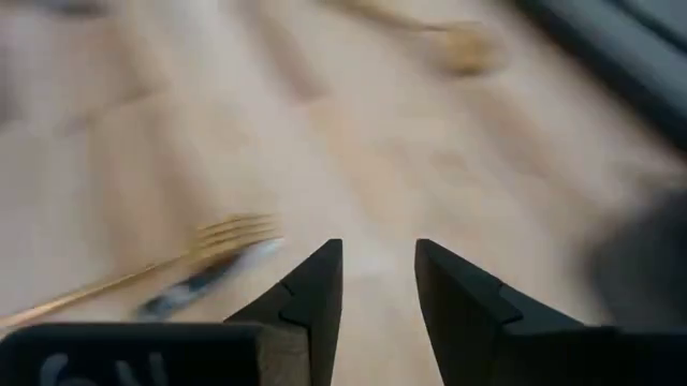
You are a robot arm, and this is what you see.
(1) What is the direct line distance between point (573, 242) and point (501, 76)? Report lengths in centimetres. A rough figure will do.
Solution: 15
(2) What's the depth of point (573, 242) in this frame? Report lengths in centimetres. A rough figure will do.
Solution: 23
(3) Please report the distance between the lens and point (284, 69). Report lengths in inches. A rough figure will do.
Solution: 12
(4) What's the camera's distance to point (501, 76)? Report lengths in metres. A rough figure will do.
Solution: 0.29
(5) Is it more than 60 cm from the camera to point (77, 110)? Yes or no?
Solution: no
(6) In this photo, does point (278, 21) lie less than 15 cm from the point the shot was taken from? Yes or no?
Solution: no
